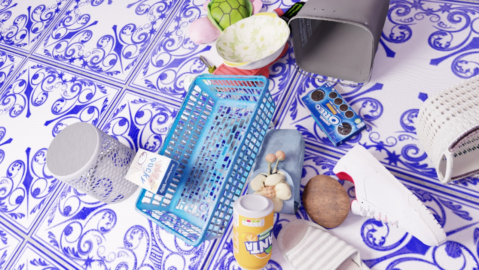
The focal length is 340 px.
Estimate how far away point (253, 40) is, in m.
0.84
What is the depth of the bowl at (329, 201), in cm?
70.8
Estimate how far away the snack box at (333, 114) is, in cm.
81.5
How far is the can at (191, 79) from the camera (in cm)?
94.7
